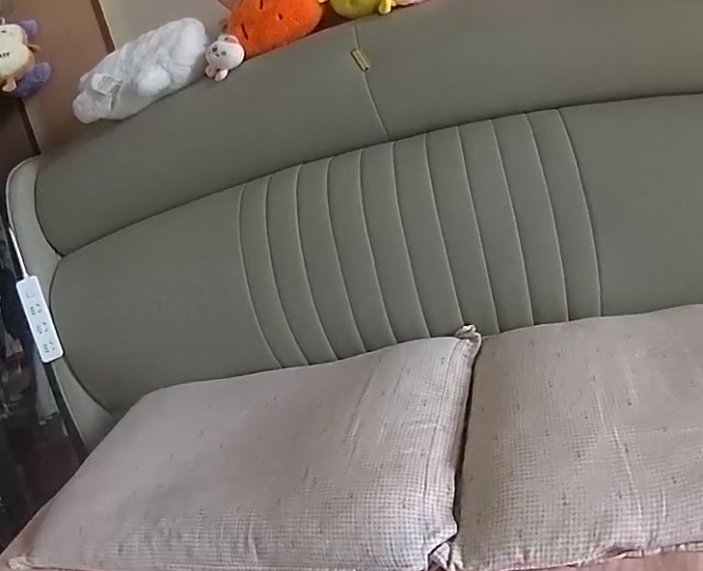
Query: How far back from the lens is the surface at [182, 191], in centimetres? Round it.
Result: Close to 106 centimetres.
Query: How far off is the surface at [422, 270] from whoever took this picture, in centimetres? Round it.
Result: The depth is 89 centimetres.
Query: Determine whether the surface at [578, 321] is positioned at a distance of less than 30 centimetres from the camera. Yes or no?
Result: No.
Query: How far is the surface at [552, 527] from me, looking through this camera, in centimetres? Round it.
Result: Looks like 54 centimetres.
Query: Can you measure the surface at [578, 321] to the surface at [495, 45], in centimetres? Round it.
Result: Just about 43 centimetres.
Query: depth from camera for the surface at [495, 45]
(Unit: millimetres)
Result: About 840 millimetres.
